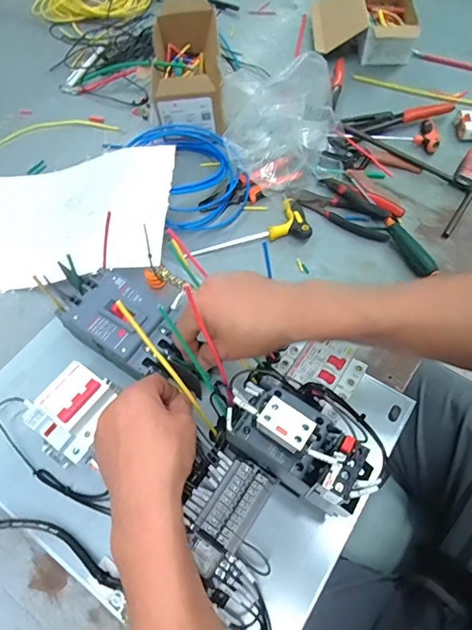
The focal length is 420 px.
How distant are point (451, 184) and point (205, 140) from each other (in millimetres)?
365

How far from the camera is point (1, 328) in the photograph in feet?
1.72

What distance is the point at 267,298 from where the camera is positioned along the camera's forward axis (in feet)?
1.20

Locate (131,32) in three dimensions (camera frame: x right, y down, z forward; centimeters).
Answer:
(-19.8, -53.4, 79.6)

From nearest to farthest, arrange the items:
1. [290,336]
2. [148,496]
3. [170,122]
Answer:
[148,496] → [290,336] → [170,122]

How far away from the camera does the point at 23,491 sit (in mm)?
417

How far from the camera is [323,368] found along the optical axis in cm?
40.1

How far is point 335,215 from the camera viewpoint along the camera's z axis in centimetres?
59.1

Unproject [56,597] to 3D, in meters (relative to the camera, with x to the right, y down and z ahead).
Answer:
(-0.164, 0.259, 0.385)

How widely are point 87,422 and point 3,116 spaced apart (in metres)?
0.60

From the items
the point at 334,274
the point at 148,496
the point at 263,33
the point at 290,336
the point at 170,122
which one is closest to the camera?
the point at 148,496

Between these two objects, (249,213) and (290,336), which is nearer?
(290,336)

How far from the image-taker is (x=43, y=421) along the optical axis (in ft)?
1.29

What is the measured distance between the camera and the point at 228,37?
2.685ft

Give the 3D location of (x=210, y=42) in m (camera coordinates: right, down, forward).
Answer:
(-0.044, -0.481, 0.743)

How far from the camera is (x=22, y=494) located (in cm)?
41.6

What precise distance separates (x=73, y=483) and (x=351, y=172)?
536mm

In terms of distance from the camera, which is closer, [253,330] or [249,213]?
[253,330]

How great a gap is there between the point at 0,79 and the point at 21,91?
6.6 cm

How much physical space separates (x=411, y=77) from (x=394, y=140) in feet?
0.81

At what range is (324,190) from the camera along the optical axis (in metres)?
0.61

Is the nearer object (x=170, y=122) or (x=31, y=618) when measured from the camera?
(x=31, y=618)

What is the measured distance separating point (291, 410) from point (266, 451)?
0.04 m
